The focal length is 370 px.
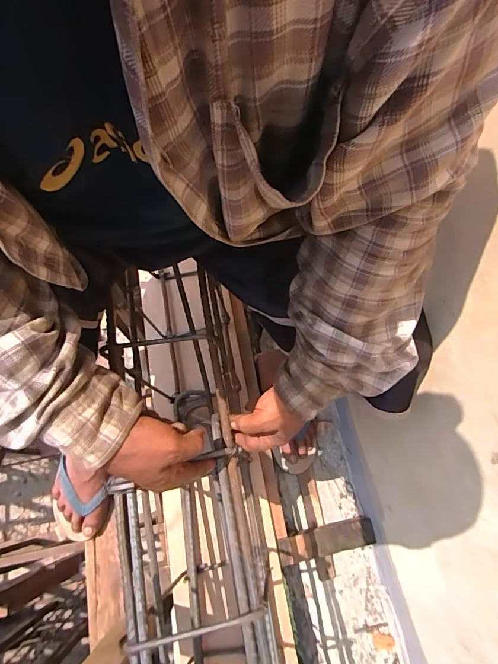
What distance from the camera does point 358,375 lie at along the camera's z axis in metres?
0.387

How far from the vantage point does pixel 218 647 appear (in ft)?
2.150

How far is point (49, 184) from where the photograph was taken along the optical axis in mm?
259

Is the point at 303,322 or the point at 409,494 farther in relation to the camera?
the point at 409,494

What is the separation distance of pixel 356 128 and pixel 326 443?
74.8cm

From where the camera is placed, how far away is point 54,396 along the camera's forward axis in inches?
12.15

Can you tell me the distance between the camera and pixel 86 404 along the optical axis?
1.070ft

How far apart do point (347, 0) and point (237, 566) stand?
0.464m

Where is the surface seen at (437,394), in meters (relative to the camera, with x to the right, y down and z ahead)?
(0.225, 0.074, 0.446)

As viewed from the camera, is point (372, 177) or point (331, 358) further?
point (331, 358)

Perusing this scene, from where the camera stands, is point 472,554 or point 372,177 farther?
point 472,554

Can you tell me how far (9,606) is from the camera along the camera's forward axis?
1.088 m

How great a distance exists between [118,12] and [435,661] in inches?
31.55

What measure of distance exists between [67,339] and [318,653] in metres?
0.814

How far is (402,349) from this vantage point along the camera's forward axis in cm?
37.9

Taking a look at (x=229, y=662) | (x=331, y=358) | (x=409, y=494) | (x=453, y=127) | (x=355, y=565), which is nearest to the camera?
(x=453, y=127)

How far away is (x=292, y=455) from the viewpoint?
2.532 ft

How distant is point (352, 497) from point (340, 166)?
29.68 inches

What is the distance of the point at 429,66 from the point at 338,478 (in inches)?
31.00

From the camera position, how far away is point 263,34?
0.161 meters

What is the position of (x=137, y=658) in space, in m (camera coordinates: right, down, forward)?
(-0.110, 0.323, 0.370)

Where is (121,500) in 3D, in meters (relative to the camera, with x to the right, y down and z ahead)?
(-0.145, 0.191, 0.426)

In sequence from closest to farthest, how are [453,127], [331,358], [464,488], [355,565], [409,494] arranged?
[453,127] < [331,358] < [464,488] < [409,494] < [355,565]
